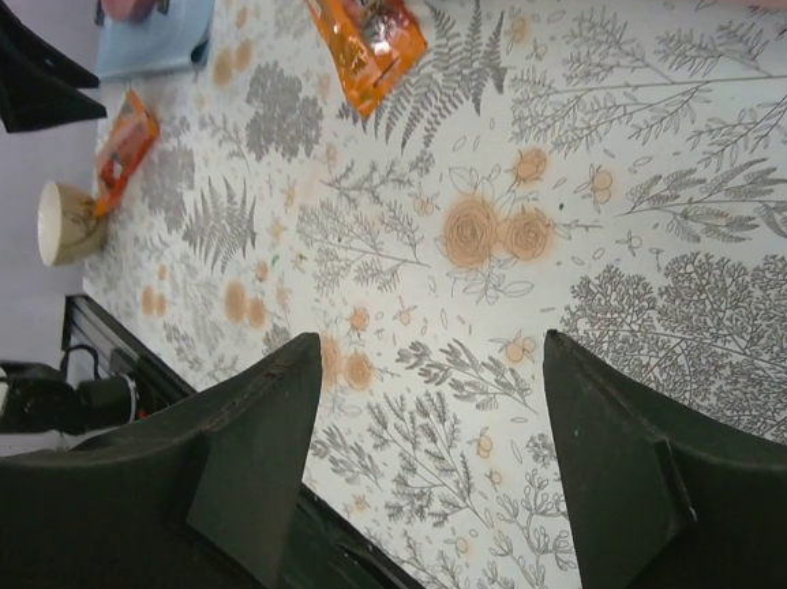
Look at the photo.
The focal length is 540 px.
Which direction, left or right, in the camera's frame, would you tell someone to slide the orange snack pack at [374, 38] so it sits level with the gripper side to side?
right
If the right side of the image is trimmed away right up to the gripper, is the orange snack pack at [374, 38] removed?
no
